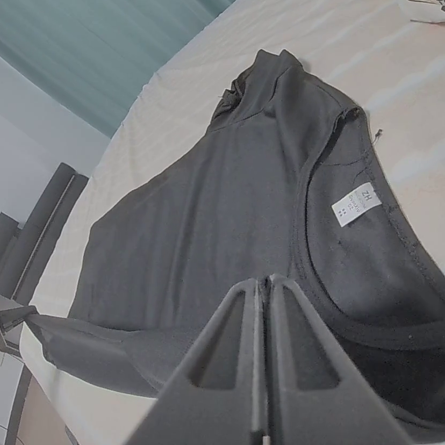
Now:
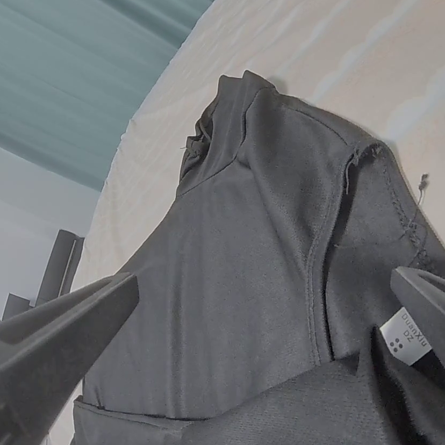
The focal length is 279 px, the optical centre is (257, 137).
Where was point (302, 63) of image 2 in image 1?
[325, 53]
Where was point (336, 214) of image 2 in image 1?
[325, 144]
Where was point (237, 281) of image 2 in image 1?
[249, 187]
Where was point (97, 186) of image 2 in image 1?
[108, 129]
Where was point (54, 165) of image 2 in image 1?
[68, 101]
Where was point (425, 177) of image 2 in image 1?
[380, 130]
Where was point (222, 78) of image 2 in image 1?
[260, 52]
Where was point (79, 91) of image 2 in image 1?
[110, 35]
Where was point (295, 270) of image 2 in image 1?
[292, 176]
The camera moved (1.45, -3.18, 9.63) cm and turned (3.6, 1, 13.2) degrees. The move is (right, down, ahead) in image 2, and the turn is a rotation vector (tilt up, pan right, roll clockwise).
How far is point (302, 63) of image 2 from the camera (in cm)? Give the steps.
In image 1: (325, 53)
Lens distortion: small
With the camera's turn undone = (325, 53) rotated by (-3.6, -1, -13.2) degrees = (300, 60)
Parallax in y = 60 - 63 = -3 px, too small to triangulate
Depth ≈ 25.4 cm
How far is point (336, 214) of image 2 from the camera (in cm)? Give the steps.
In image 1: (325, 144)
Lens distortion: small
With the camera's turn undone = (325, 144) rotated by (-3.6, -1, -13.2) degrees = (322, 146)
Parallax in y = 146 - 214 = -68 px
Pixels from centre = 146 - 137 = 9 px
Depth = (focal length × move down - pixels from centre × move ahead) / parallax = (279 × (-3.18) - 9 × 9.63) / (-68) = (-887.22 - 86.67) / (-68) = -973.89 / (-68) = 14.3 cm
